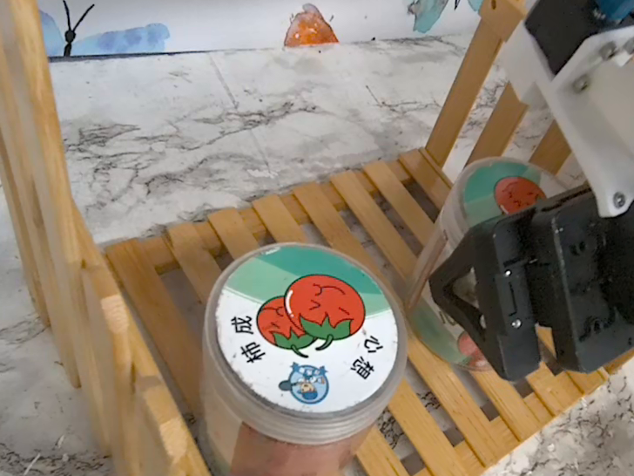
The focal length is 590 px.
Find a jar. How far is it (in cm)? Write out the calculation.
Pixel: (306, 336)
Edge pixels: (202, 370), (403, 378)
Span in the image = √((403 − 202)² + (378 − 370)²) = 201 px
Real span ≈ 7.8 cm
Depth = focal length × real span ÷ span in the image = 590 × 7.8 ÷ 201 = 22.9 cm
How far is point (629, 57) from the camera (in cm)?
21.2
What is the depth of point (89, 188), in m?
0.374
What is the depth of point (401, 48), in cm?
56.1
